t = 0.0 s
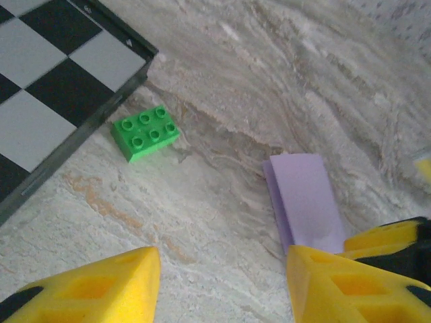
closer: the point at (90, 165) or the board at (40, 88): the board at (40, 88)
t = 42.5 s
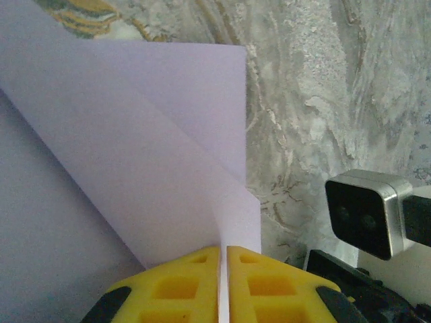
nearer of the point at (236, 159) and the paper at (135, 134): the paper at (135, 134)
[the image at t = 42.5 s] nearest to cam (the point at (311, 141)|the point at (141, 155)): the point at (141, 155)
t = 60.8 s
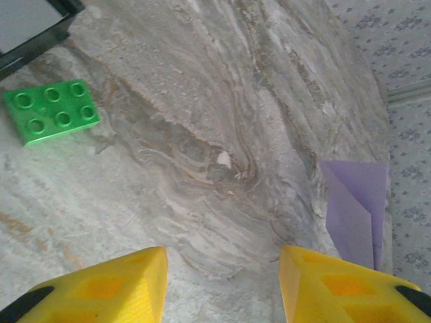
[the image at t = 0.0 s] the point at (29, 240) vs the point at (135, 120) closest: the point at (29, 240)
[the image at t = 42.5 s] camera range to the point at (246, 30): 10.4 cm
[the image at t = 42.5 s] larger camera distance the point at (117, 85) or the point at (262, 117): the point at (262, 117)
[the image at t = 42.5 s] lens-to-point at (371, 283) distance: 15.1 cm
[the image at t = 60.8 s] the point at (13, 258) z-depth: 16.2 cm
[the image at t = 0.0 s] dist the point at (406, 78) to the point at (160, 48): 55.1 cm
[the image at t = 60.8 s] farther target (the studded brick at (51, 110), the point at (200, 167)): the point at (200, 167)
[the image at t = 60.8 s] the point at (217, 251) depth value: 27.3 cm
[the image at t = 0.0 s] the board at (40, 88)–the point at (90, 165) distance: 6.5 cm
